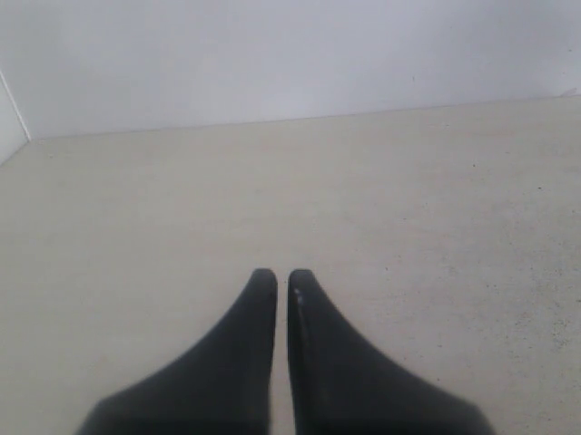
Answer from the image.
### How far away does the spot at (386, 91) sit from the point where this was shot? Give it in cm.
66.6cm.

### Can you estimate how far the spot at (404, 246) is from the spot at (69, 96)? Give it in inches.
20.8in.

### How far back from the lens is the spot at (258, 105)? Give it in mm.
671mm.

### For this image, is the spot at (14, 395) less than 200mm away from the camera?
No.

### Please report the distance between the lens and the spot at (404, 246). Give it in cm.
39.8cm.

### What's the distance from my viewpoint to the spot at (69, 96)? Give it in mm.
656mm.

